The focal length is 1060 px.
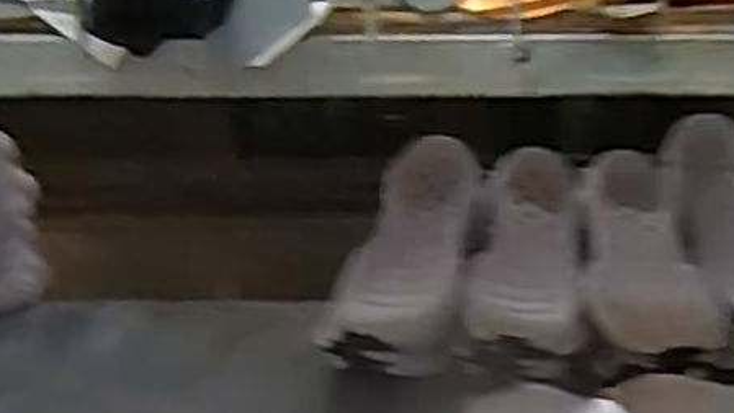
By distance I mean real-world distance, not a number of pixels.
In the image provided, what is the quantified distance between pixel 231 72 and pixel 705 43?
224mm

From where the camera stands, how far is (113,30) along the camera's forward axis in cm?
47.0

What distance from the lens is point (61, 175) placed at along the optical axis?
222.0 centimetres

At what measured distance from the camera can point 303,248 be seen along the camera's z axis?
1928mm

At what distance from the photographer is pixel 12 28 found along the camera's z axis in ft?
1.632

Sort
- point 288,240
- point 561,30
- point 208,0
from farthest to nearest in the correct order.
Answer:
point 288,240 > point 561,30 > point 208,0

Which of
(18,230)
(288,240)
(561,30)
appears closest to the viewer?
(561,30)

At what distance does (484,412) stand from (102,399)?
0.370 metres

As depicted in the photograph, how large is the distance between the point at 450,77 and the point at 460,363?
528 millimetres

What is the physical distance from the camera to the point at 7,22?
1.627 ft

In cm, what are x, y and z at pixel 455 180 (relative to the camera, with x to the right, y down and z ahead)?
(9.2, -2.7, 109.9)

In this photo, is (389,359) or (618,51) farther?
(389,359)

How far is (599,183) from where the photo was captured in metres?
1.105

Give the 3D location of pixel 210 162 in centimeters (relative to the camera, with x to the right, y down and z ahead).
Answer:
(-31.9, -9.0, 216.2)

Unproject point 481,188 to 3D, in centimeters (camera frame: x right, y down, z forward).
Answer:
(11.8, -1.9, 109.3)

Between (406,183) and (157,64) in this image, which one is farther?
(406,183)

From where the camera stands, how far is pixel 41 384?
1.014 metres

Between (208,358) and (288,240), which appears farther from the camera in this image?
(288,240)

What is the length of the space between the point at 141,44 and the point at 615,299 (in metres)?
0.653

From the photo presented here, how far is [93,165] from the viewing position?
2.204 m

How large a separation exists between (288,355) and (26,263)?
392mm

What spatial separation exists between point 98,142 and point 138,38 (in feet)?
5.820

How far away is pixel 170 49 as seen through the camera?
49.3 centimetres
